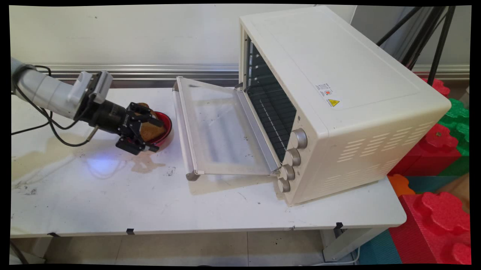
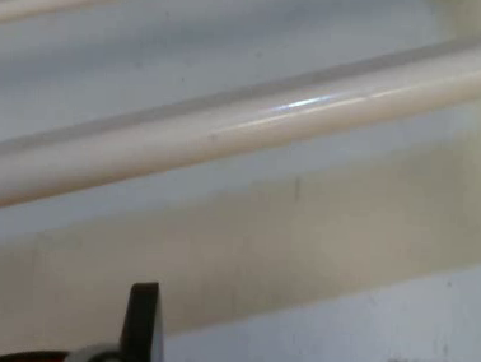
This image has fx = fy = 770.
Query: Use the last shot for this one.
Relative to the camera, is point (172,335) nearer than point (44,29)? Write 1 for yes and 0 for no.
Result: 1
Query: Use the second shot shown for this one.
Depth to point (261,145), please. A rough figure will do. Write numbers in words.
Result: twenty-two centimetres
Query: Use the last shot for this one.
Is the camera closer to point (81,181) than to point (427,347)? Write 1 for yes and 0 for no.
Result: 1
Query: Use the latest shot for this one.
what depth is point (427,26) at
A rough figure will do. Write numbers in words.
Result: thirty-nine centimetres
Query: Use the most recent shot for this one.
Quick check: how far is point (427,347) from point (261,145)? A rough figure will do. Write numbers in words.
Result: thirteen centimetres
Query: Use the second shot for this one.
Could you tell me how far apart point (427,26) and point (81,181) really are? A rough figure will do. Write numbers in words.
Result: twenty-four centimetres
